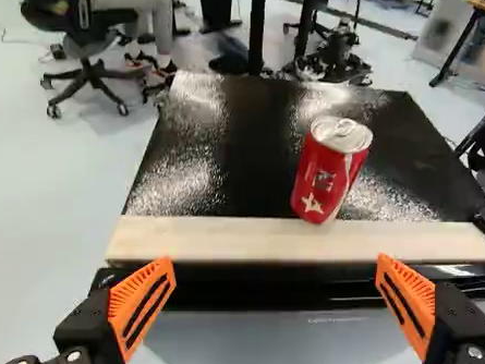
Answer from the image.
From the image, the width of the red can at [329, 171] is estimated at 5.5 cm.
Physically, the red can at [329, 171] is about 11.0 cm in length.
